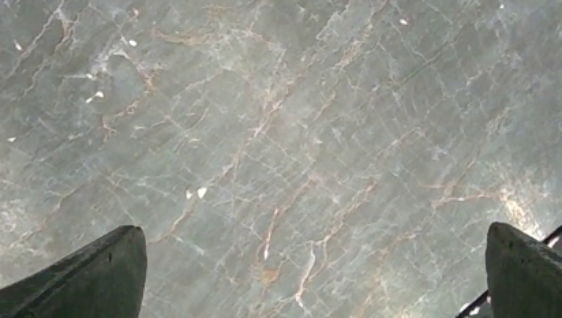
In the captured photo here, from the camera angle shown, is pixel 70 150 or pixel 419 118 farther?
pixel 419 118

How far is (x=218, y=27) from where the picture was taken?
1.065 feet

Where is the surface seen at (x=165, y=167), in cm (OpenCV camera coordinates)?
(-6.3, 0.5, 33.3)

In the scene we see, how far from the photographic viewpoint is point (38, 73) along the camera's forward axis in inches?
11.71

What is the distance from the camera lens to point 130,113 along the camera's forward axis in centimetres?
31.9

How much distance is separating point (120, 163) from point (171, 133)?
1.23 inches

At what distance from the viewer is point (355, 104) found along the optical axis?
0.369 m

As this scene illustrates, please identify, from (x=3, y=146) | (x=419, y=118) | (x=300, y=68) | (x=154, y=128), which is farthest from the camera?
(x=419, y=118)

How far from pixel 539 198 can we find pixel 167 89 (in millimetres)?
303

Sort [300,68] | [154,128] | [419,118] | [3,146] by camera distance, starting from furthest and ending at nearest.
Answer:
[419,118]
[300,68]
[154,128]
[3,146]

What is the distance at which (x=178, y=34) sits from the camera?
318 mm

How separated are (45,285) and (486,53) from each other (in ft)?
1.175

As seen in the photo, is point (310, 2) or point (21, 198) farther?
point (310, 2)

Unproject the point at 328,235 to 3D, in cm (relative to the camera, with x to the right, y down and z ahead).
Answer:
(3.1, 5.0, 38.6)

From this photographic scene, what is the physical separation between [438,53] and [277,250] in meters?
0.165

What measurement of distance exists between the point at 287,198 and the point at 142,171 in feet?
0.296

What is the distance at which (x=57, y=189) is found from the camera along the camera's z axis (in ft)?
1.032

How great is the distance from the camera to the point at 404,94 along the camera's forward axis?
0.381 metres

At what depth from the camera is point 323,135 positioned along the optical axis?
366 mm

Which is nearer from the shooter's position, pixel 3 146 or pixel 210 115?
pixel 3 146

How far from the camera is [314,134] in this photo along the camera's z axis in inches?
14.30

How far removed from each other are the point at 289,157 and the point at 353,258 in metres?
0.089

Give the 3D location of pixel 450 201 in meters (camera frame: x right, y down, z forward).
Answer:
(0.123, 0.031, 0.418)
